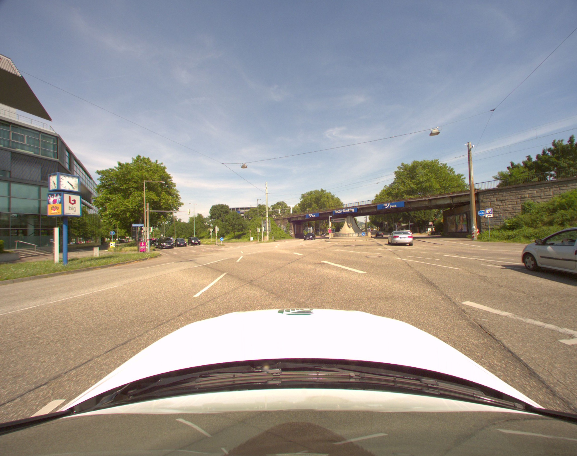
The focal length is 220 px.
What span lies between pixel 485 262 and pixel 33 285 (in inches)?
670

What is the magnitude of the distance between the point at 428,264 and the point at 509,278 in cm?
245

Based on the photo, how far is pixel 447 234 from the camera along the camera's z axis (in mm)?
38175

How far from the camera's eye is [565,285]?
16.7 feet

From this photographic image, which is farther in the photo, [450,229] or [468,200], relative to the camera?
[450,229]

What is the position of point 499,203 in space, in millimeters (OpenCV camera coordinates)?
(25766, -2877, 26834)

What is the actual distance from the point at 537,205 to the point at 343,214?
29.4m

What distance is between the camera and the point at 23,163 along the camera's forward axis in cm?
2791

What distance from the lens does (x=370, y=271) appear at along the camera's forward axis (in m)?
7.08

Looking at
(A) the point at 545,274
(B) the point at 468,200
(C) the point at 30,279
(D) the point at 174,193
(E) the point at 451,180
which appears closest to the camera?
(A) the point at 545,274

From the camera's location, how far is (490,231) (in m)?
26.8

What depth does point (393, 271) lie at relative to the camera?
6.86m

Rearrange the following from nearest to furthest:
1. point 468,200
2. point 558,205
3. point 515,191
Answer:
point 558,205
point 515,191
point 468,200

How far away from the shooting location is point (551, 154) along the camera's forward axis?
38.0 m

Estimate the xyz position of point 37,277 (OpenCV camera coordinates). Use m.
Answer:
(-11.31, 2.21, 9.57)

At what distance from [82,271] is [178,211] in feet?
72.8

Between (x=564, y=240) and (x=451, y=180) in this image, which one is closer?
(x=564, y=240)

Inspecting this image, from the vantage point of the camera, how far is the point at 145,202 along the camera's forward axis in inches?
1320

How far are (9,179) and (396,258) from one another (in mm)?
43652

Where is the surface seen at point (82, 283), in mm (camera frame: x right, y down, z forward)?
(-7310, 1964, 7500)

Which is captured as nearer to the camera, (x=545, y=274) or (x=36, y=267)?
(x=545, y=274)

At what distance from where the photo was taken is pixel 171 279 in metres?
7.15

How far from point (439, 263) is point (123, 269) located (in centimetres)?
1435
